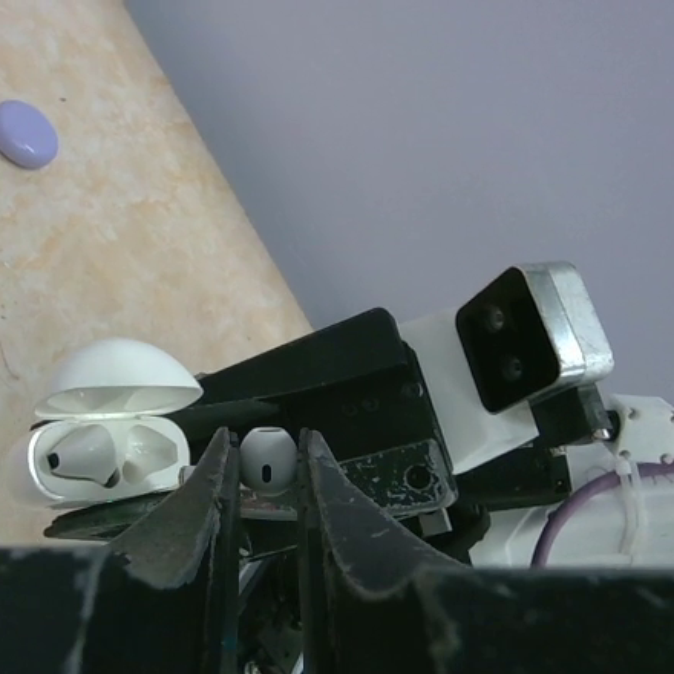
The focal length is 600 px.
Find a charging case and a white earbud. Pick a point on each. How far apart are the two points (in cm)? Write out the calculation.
Charging case: at (115, 383), depth ~ 14.5 cm
White earbud: at (268, 451), depth ~ 13.9 cm
Difference in the image plane ~ 4.0 cm
Depth difference = 14.5 - 13.9 = 0.6 cm
Total distance = sqrt(difference in the image plane**2 + depth difference**2) = sqrt(4.0**2 + 0.6**2) = 4.0 cm
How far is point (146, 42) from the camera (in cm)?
63.3
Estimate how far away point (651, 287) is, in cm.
56.2
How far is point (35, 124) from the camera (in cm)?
43.1
